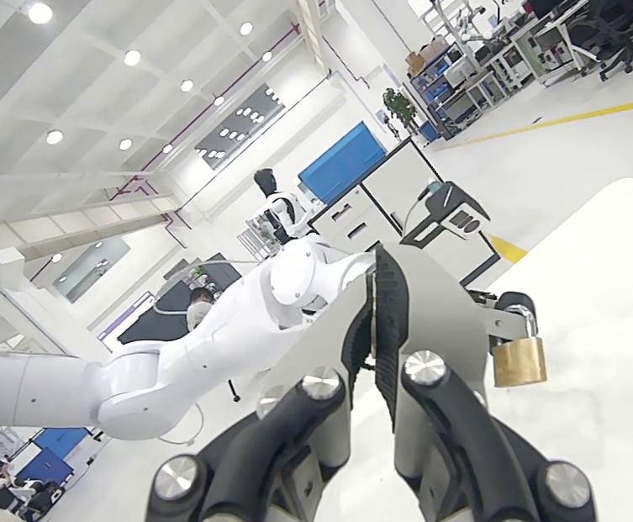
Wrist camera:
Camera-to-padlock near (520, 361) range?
0.29 m
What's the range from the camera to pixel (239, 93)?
6.60 m
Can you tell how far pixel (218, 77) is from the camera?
6.47 m
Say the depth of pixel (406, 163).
2.02 m
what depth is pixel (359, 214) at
2.02 m
